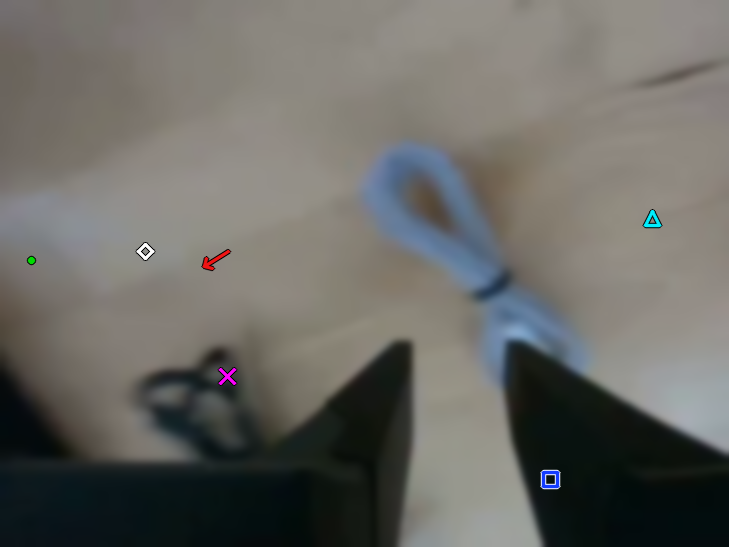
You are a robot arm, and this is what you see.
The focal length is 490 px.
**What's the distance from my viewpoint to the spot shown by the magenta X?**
about 21.1 centimeters

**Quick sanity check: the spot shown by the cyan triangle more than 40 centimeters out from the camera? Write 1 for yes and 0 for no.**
0

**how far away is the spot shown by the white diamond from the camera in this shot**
about 20.0 centimeters

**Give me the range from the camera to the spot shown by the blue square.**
about 7.4 centimeters

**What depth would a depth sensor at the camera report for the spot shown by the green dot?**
about 20.9 centimeters

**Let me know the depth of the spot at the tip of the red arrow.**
about 19.9 centimeters

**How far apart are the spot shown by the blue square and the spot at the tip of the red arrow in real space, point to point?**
about 15.9 centimeters

